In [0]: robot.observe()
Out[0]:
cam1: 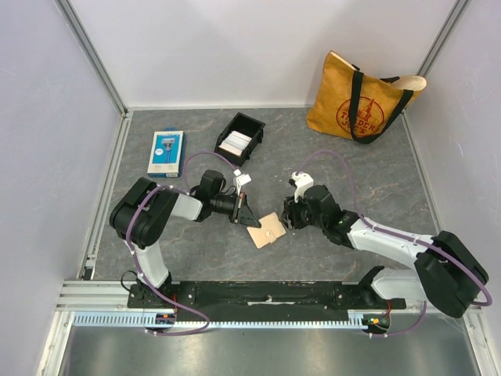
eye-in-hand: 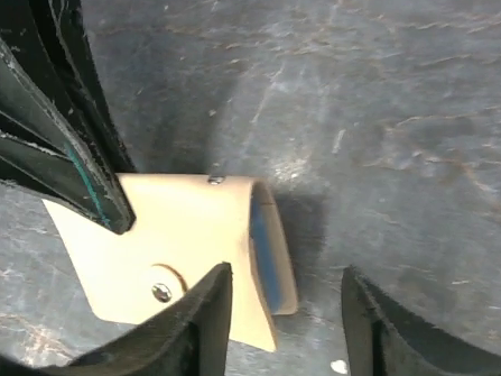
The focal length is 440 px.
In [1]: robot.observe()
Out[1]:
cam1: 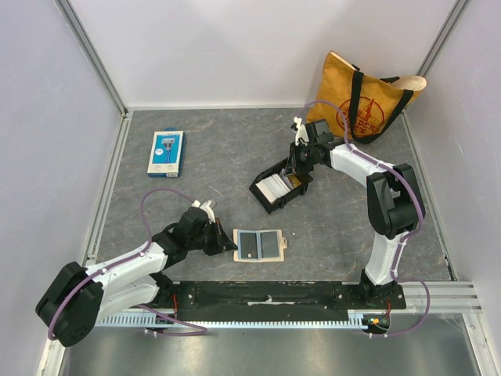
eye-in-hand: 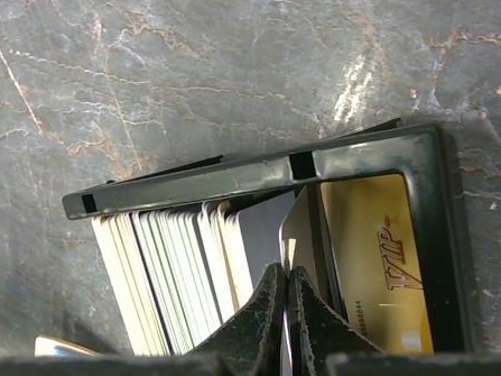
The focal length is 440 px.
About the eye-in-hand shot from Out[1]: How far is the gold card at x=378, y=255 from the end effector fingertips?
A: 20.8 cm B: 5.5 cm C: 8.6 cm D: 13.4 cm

B

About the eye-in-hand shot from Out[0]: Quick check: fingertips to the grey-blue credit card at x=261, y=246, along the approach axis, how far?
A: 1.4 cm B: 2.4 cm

B

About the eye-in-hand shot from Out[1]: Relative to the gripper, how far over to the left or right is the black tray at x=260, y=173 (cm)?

0.6 cm left

